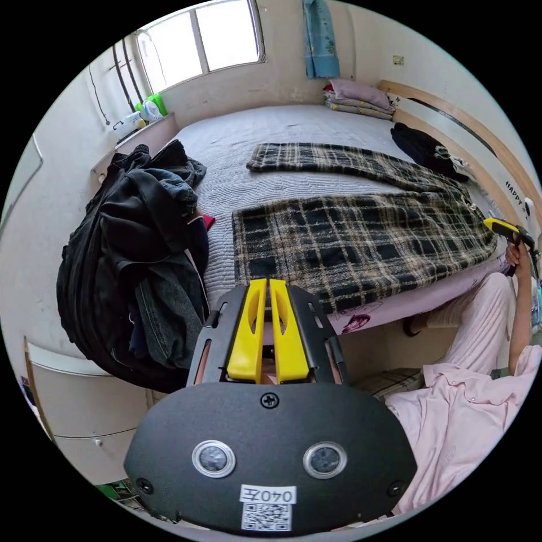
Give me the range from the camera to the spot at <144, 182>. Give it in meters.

Roughly 0.191 m.

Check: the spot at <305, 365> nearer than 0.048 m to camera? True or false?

False.

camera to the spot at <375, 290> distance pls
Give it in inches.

The spot at <375, 290> sits about 9.8 in away.

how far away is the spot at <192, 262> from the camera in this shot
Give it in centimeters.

It's roughly 26.7 cm from the lens.

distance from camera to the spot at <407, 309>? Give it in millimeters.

Close to 253 mm.

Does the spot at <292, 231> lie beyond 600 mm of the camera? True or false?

False.

